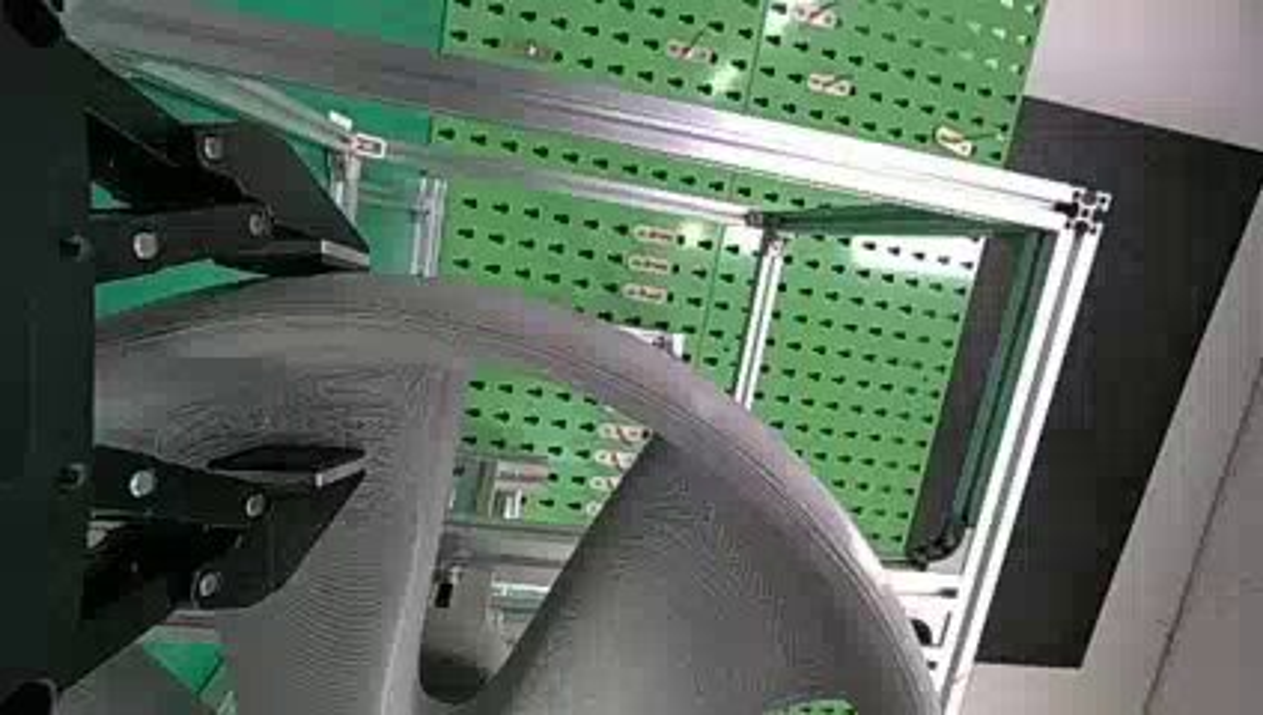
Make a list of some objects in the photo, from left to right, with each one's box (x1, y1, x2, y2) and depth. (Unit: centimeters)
1. aluminum profile frame: [66, 0, 1111, 715]; 28.5 cm
2. aluminum profile frame: [411, 176, 447, 277]; 100.8 cm
3. green pegboard: [432, 116, 730, 200]; 105.7 cm
4. green pegboard: [441, 182, 721, 524]; 109.2 cm
5. green pegboard: [694, 173, 867, 390]; 115.1 cm
6. aluminum profile frame: [733, 232, 786, 411]; 65.5 cm
7. green pegboard: [748, 0, 1043, 164]; 110.2 cm
8. green pegboard: [754, 235, 983, 557]; 118.2 cm
9. black mat: [980, 98, 1263, 667]; 128.5 cm

